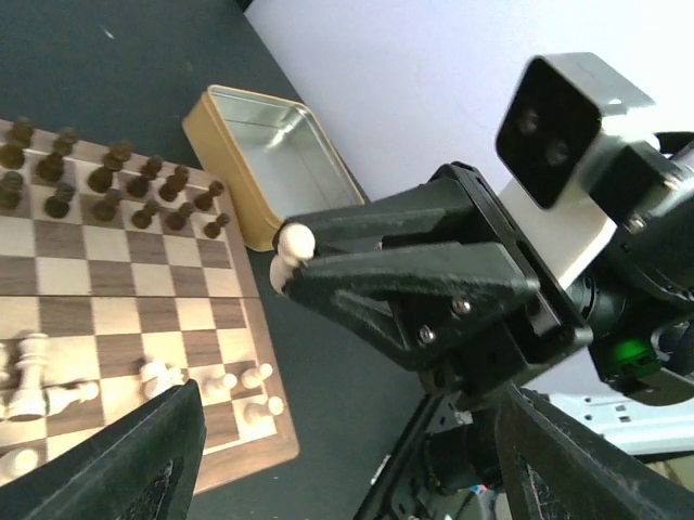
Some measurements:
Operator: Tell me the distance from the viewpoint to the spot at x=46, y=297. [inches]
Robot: About 10.6 inches.
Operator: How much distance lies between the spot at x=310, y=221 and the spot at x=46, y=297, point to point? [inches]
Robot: About 8.8 inches.
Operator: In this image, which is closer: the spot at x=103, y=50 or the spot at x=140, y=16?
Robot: The spot at x=103, y=50.
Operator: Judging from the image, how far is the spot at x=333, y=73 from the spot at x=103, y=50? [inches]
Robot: About 15.4 inches.
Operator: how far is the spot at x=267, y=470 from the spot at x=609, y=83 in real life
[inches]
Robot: About 13.7 inches.
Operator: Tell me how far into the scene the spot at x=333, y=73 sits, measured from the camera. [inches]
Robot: About 29.2 inches.
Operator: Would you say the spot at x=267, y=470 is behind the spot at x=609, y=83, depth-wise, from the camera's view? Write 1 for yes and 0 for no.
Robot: 1
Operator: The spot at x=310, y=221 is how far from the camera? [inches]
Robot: About 5.8 inches.
